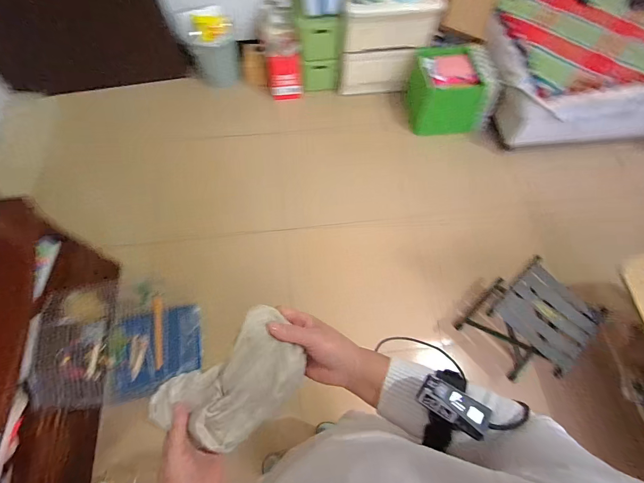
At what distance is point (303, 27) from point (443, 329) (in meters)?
1.532

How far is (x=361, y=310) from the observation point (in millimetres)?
1511

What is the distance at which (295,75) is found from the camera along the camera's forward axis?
1750 mm

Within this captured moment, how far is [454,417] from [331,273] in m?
1.195

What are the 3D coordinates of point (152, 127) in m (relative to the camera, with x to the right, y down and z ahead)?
(-1.007, -0.675, 1.953)

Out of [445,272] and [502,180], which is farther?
[502,180]

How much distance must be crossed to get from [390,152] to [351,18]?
0.658 m

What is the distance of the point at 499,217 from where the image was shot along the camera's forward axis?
6.270ft

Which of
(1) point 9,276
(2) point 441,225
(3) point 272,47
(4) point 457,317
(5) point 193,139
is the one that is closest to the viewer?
(1) point 9,276

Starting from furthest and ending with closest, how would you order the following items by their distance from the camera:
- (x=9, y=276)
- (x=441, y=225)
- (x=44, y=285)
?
(x=441, y=225) → (x=44, y=285) → (x=9, y=276)

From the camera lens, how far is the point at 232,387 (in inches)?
14.48

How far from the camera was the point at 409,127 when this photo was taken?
1738 millimetres

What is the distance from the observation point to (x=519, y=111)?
153.8cm

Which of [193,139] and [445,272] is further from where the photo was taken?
[193,139]

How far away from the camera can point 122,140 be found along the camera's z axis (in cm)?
188.9

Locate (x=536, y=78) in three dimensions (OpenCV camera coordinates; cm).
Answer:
(90.6, -68.4, 138.5)

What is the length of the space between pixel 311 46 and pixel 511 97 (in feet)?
3.255

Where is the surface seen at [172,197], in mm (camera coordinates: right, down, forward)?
(-821, -239, 1795)

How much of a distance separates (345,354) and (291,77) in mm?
1693

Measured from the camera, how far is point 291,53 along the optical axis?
5.509ft

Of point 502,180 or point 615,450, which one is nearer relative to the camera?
point 615,450

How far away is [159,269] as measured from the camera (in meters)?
1.490

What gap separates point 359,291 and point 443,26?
4.588 ft
